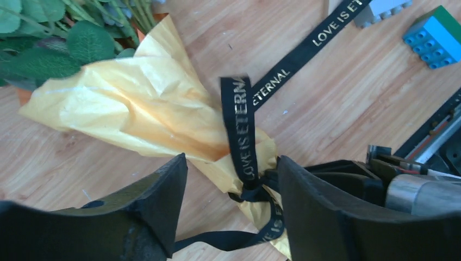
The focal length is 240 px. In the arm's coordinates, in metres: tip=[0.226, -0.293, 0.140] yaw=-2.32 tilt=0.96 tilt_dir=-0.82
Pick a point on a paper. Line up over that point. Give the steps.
Paper: at (136, 101)
Spot straight below the gripper: (224, 156)
Error right in the picture ≈ -0.074 m
Error up in the picture ≈ 0.044 m
Picture right, in the arm's axes = (cos(yaw), sin(yaw)) = (cos(-2.32), sin(-2.32)) = (-0.681, -0.732)
Picture up, in the arm's axes = (-sin(yaw), cos(yaw)) = (0.732, -0.681)
Move = error right * picture right + error up * picture up = -0.074 * (-0.681, -0.732) + 0.044 * (0.732, -0.681) = (0.083, 0.024) m
Target = tip + move = (0.226, -0.293) + (0.083, 0.024) = (0.309, -0.269) m
Distance to move = sqrt(0.083^2 + 0.024^2) = 0.086 m
Lined up before the move (within 0.02 m)? 0.086 >= 0.02, so no
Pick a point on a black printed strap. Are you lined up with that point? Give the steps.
Black printed strap: at (298, 57)
Spot straight below the gripper: (224, 156)
Error right in the picture ≈ 0.094 m
Error up in the picture ≈ 0.121 m
Picture right, in the arm's axes = (cos(yaw), sin(yaw)) = (cos(-2.32), sin(-2.32)) = (-0.681, -0.732)
Picture up, in the arm's axes = (-sin(yaw), cos(yaw)) = (0.732, -0.681)
Move = error right * picture right + error up * picture up = 0.094 * (-0.681, -0.732) + 0.121 * (0.732, -0.681) = (0.025, -0.151) m
Target = tip + move = (0.226, -0.293) + (0.025, -0.151) = (0.251, -0.444) m
Distance to move = sqrt(0.025^2 + (-0.151)^2) = 0.153 m
Lined up (within 0.02 m)? 0.153 >= 0.02, so no
